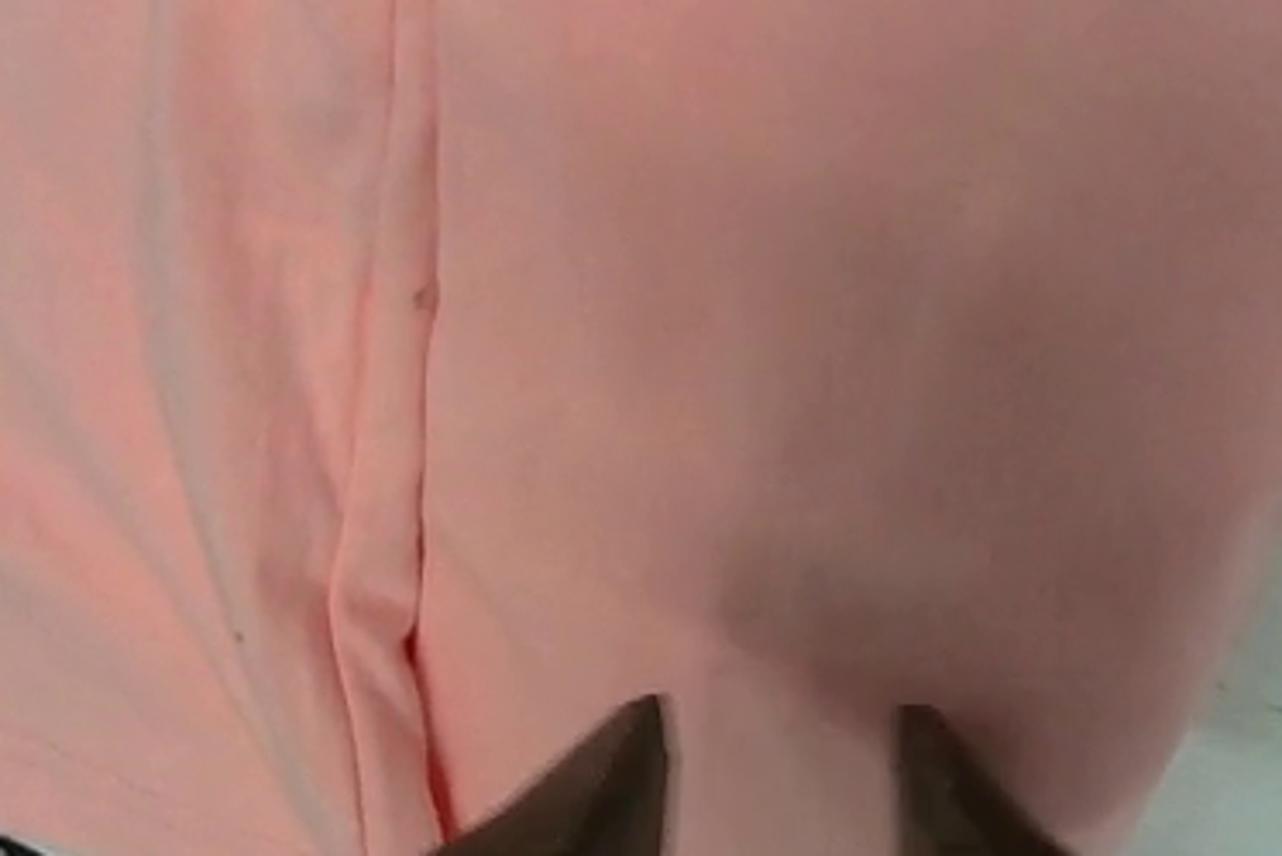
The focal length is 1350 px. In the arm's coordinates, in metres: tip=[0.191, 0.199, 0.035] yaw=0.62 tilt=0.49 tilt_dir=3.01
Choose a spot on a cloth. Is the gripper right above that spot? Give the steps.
Cloth: at (417, 256)
Where the gripper would land: (848, 638)
Offset right in the picture ≈ -0.054 m
Offset up in the picture ≈ 0.043 m
Picture right, in the arm's axes = (cos(yaw), sin(yaw)) = (cos(0.62), sin(0.62)) = (0.814, 0.581)
Picture up, in the arm's axes = (-sin(yaw), cos(yaw)) = (-0.581, 0.814)
Move = offset right * picture right + offset up * picture up = -0.054 * (0.814, 0.581) + 0.043 * (-0.581, 0.814) = (-0.069, 0.004) m
New position = tip + move = (0.191, 0.199) + (-0.069, 0.004) = (0.122, 0.203) m
Length of the move = sqrt((-0.069)^2 + 0.004^2) = 0.069 m
Lined up (within 0.02 m)? 0.069 >= 0.02, so no
